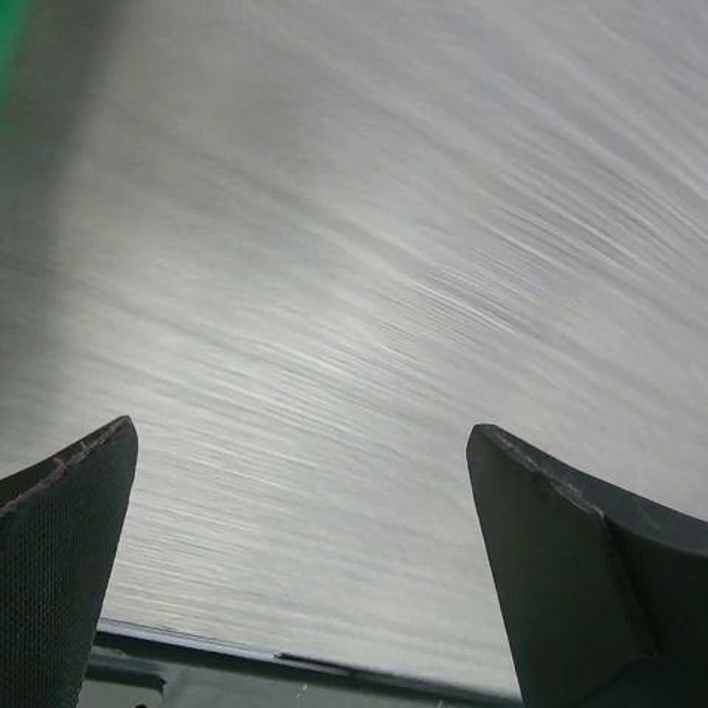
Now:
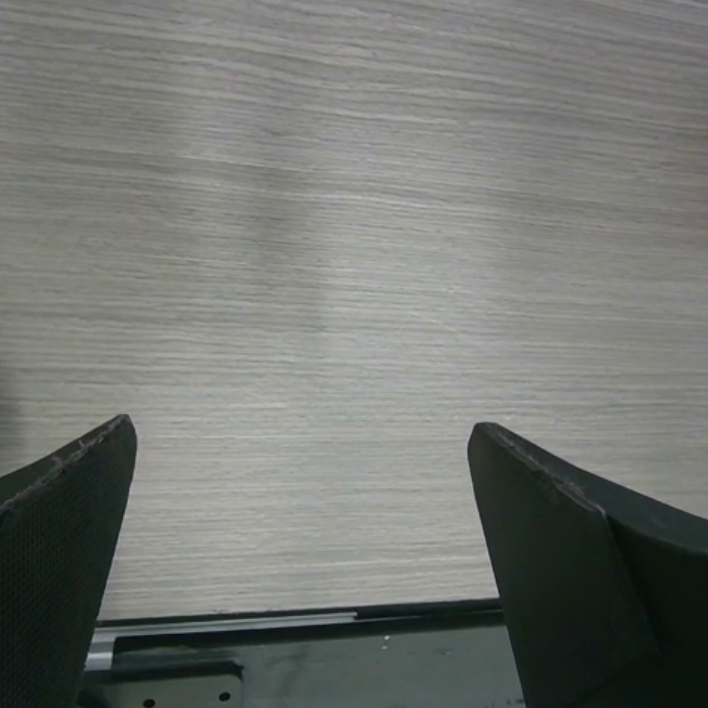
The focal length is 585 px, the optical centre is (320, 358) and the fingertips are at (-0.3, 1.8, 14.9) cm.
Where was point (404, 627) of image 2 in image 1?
[322, 680]
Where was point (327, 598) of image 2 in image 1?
[268, 641]
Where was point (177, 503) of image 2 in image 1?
[172, 521]
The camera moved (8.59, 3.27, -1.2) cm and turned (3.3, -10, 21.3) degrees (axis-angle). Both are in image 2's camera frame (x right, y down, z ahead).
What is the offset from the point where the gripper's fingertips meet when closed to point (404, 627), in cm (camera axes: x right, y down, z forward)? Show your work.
Match in image 1: (322, 680)
Lens distortion: small
With the camera's turn undone = (322, 680) rotated by (-3.3, 10, -21.3) degrees = (557, 693)
Parallax in x = 557 - 404 = 153 px
Pixels from centre = 557 - 320 = 237 px
Depth = (focal length × move right - pixels from centre × move ahead) / parallax = (585 × 8.59 - 237 × (-1.2)) / 153 = (5025.15 - (-284.4)) / 153 = 5309.55 / 153 = 34.7 cm
Right of the camera = (x - centre x) × depth / focal length = (404 - 320) × 34.7 / 585 = 5.0 cm
Down from the camera = (y - centre y) × depth / focal length = (627 - 358) × 34.7 / 585 = 16.0 cm
From the fingertips = (right, down, depth) - fingertips = (5.0, 16.0, 34.7) - (-0.3, 1.8, 14.9) = (5.3, 14.2, 19.8) cm
Between the fingers? no
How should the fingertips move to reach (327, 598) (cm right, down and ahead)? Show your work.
Match in image 1: (268, 641)
Lens distortion: small
With the camera's turn undone = (268, 641) rotated by (-3.3, 10, -21.3) degrees = (486, 668)
Parallax in x = 486 - 327 = 159 px
Pixels from centre = 486 - 320 = 166 px
Depth = (focal length × move right - pixels from centre × move ahead) / parallax = (585 × 8.59 - 166 × (-1.2)) / 159 = (5025.15 - (-199.2)) / 159 = 5224.35 / 159 = 32.9 cm
Right of the camera = (x - centre x) × depth / focal length = (327 - 320) × 32.9 / 585 = 0.4 cm
Down from the camera = (y - centre y) × depth / focal length = (598 - 358) × 32.9 / 585 = 13.5 cm
From the fingertips = (right, down, depth) - fingertips = (0.4, 13.5, 32.9) - (-0.3, 1.8, 14.9) = (0.7, 11.7, 18.0) cm
Between the fingers? no
